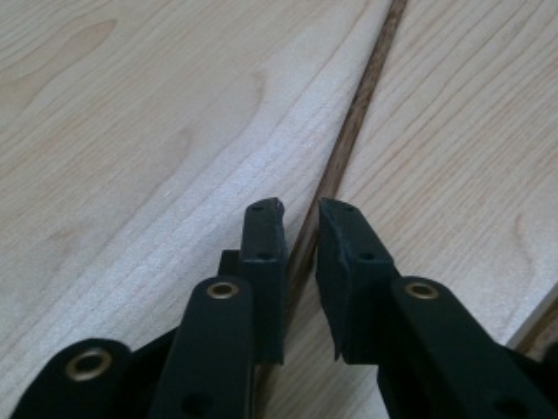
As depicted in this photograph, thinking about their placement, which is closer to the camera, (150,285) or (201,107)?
(150,285)

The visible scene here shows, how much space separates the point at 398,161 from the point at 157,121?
0.081 metres

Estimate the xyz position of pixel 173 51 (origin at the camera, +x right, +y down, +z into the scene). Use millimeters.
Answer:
(-39, -58, 136)

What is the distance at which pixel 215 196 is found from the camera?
0.118 metres

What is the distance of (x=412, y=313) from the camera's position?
6.6 cm

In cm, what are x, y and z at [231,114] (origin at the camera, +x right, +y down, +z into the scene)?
(-1.6, -3.2, 12.8)

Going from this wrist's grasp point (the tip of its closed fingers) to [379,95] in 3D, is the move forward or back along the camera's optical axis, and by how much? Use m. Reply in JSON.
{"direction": "forward", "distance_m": 0.020}

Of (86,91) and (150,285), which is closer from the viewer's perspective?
(150,285)

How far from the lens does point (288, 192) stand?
0.391ft

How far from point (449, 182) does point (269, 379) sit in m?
0.081

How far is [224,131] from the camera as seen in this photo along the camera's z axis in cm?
12.5

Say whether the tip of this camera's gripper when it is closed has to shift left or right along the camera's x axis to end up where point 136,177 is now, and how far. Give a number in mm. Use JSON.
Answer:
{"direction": "left", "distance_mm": 50}

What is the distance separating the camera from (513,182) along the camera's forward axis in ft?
0.404

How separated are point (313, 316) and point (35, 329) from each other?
77 mm

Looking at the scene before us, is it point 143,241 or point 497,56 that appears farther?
point 497,56

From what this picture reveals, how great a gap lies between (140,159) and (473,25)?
0.436 feet

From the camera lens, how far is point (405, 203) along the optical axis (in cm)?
12.0

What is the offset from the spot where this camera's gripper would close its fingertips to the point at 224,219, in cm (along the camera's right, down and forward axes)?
(-2.2, -0.4, 0.2)

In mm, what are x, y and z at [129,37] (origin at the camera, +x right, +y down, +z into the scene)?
(-56, -64, 138)

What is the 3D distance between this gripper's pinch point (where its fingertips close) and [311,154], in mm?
27

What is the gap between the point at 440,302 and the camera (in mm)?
69

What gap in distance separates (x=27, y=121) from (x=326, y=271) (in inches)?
4.45

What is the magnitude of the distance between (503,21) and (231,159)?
11.8cm

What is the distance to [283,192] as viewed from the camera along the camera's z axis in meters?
0.119

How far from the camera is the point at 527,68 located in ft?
0.459
